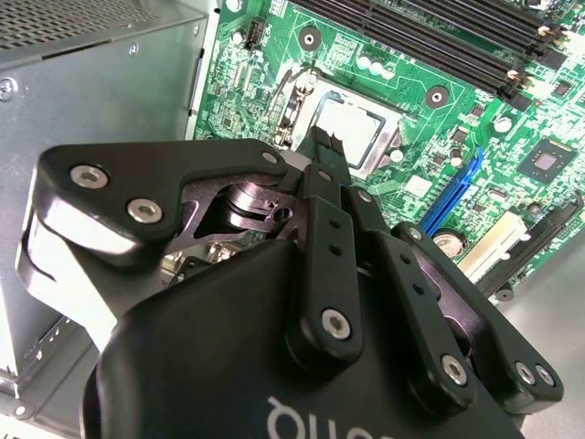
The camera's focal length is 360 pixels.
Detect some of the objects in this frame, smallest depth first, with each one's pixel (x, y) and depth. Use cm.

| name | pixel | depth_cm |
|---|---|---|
| gray metal computer case | [72, 71] | 11.7 |
| green computer motherboard | [424, 123] | 20.5 |

